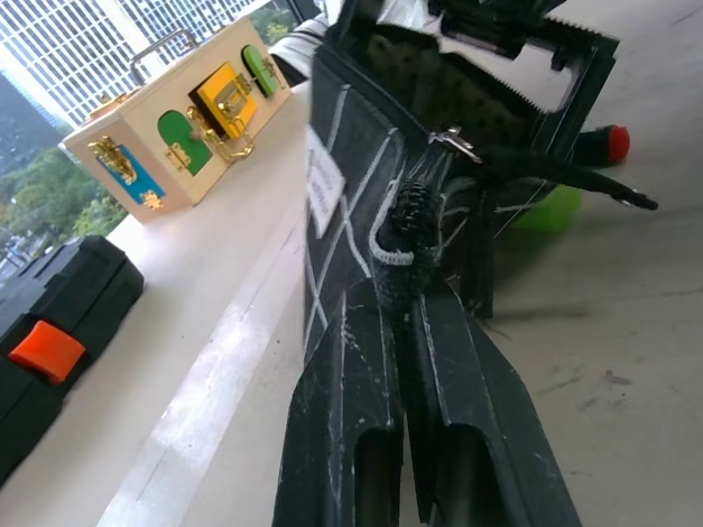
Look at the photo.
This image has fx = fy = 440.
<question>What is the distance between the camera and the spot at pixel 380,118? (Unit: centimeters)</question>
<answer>11.4 centimeters.</answer>
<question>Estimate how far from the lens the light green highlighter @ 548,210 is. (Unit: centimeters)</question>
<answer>19.0 centimeters.</answer>
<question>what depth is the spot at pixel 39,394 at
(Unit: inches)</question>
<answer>10.9 inches.</answer>
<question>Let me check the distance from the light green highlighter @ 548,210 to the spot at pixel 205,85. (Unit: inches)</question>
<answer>16.4 inches.</answer>
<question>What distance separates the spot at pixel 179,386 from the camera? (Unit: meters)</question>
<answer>0.246 meters.</answer>
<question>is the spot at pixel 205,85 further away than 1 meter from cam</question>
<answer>Nope.</answer>
